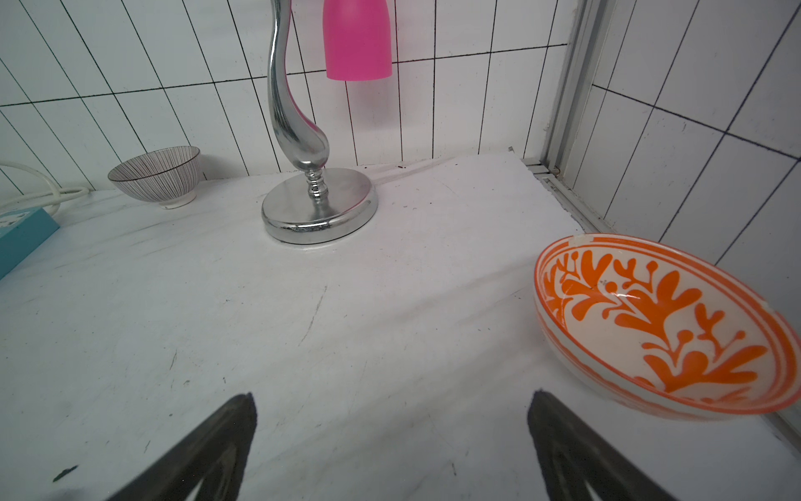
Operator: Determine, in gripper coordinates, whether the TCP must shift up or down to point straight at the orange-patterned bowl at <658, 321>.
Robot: Down.
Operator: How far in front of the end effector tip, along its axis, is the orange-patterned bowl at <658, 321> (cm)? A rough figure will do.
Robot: 9 cm.
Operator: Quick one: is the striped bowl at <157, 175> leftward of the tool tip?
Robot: Yes.
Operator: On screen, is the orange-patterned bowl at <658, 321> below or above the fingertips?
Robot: Above.
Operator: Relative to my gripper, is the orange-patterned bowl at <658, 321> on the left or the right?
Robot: Right.
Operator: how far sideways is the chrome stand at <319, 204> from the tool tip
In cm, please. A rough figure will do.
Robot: Left: 9 cm.
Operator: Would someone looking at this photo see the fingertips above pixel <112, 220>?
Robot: No.
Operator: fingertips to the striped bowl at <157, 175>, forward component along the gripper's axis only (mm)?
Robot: 294 mm.
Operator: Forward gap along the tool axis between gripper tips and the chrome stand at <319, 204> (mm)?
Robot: 267 mm.
